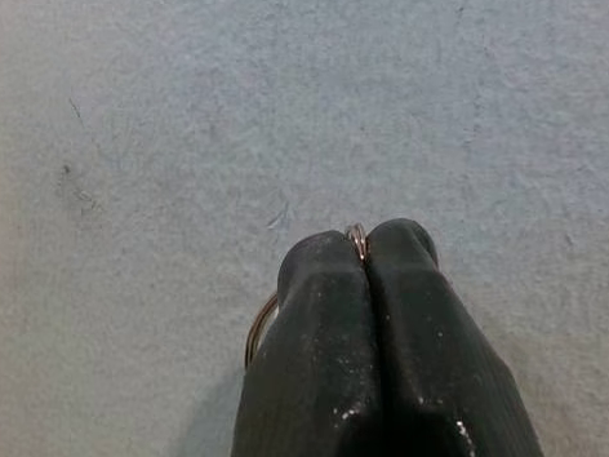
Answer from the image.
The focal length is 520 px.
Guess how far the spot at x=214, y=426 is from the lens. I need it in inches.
5.9 in.
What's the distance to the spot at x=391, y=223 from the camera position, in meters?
0.111 m.
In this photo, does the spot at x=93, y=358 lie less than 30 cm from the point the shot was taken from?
Yes.
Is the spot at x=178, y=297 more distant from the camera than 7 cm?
Yes.
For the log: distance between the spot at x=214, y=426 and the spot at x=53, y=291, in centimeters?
7.7 cm.
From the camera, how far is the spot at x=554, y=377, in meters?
0.103 m.
